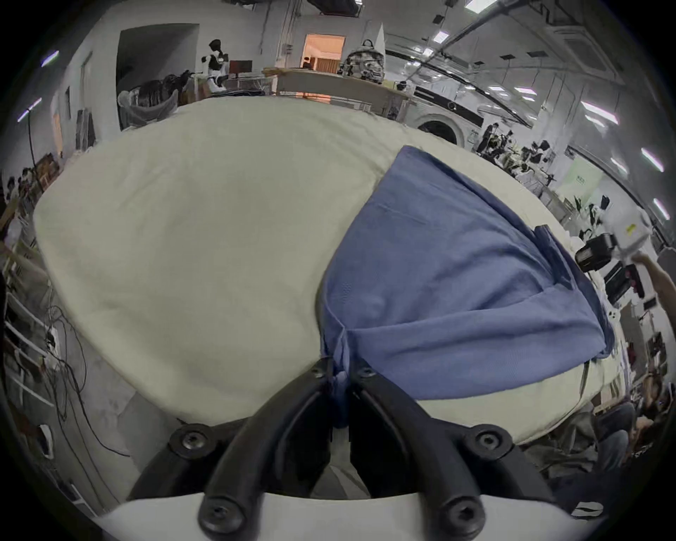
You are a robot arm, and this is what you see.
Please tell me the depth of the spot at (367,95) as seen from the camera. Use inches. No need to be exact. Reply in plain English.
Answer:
The spot at (367,95) is at a depth of 32 inches.
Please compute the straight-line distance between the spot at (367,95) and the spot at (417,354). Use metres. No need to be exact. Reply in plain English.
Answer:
The straight-line distance between the spot at (367,95) and the spot at (417,354) is 1.25 metres.
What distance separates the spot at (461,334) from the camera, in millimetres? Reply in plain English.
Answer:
The distance from the camera to the spot at (461,334) is 129 millimetres.
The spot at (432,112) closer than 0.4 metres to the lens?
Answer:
no
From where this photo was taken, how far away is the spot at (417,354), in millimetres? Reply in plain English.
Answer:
The depth of the spot at (417,354) is 127 millimetres.
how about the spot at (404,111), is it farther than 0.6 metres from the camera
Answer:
yes
